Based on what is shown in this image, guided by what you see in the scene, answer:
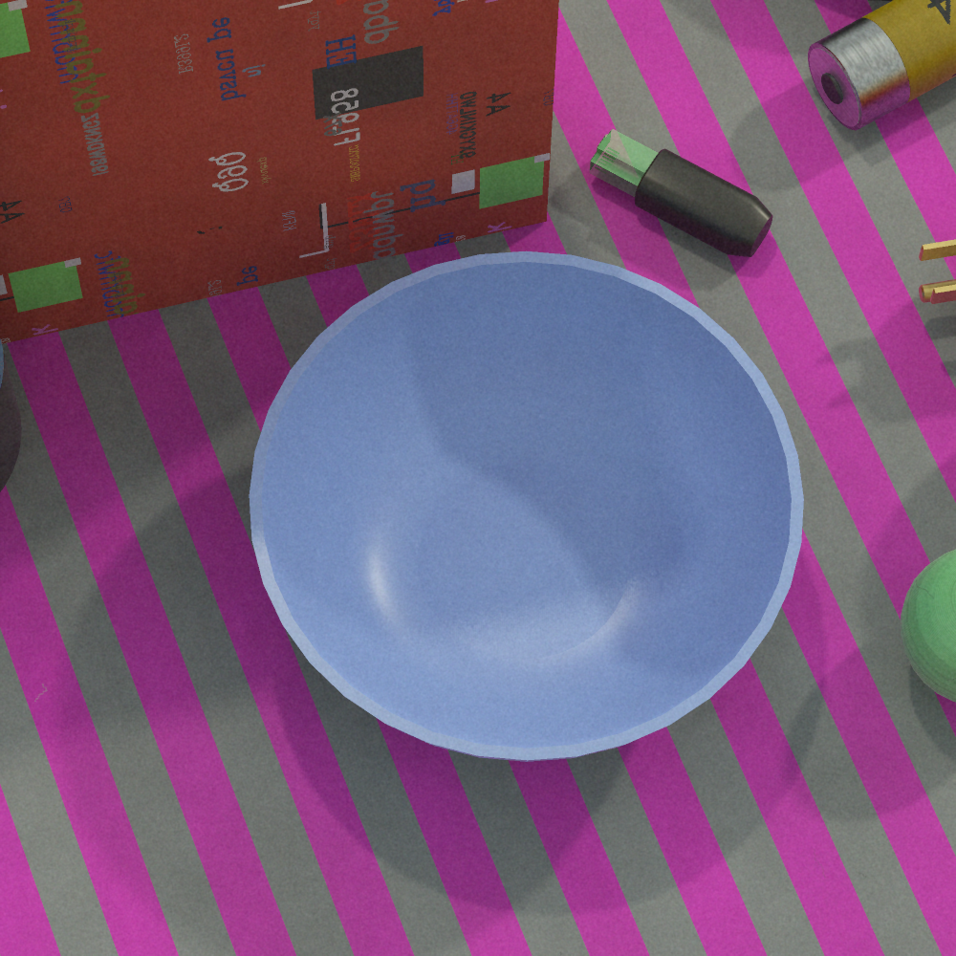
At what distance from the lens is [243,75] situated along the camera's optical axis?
0.81m

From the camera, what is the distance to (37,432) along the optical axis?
0.89 m

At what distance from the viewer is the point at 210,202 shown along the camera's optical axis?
859 millimetres

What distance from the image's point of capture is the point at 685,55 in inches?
36.88

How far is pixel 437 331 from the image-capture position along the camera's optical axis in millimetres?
872

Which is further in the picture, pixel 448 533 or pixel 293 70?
pixel 448 533

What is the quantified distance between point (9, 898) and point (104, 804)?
0.108ft

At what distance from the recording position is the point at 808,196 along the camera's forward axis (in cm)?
91.9

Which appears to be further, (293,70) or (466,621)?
(466,621)

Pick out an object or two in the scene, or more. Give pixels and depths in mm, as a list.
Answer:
- bowl [526, 506]: 878 mm

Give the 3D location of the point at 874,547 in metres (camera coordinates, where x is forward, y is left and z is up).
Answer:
(0.878, -0.101, -0.018)

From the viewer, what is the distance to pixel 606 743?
810 millimetres

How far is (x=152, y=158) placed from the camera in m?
0.83

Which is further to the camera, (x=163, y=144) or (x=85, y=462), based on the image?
(x=85, y=462)

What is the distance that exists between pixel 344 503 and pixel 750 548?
0.10m

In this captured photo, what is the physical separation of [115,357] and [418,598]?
0.11 metres

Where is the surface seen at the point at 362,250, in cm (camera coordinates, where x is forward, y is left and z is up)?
(90.3, 3.0, 6.0)

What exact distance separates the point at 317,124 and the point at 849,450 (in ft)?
0.54
